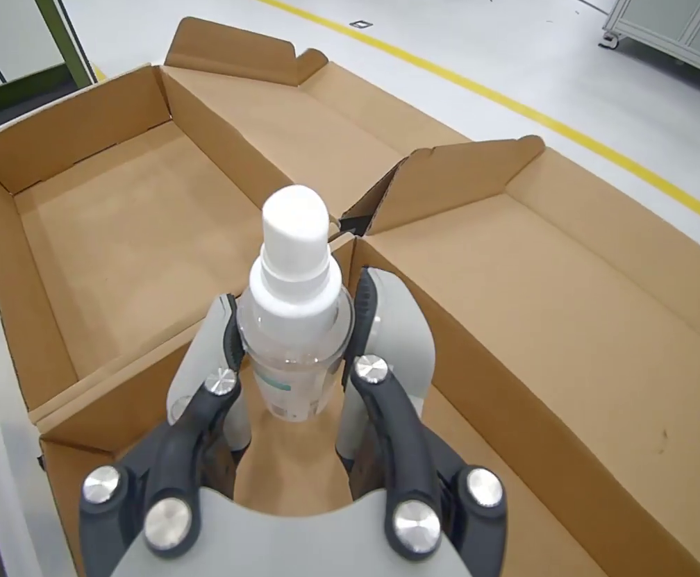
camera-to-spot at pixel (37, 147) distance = 0.305 m
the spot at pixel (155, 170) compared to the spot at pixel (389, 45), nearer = The spot at pixel (155, 170)
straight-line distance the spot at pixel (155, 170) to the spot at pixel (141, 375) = 0.267 m
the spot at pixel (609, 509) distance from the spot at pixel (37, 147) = 0.550 m
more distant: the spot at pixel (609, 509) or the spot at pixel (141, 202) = The spot at pixel (141, 202)
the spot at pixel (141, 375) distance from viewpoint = 0.168 m
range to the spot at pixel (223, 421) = 0.080 m
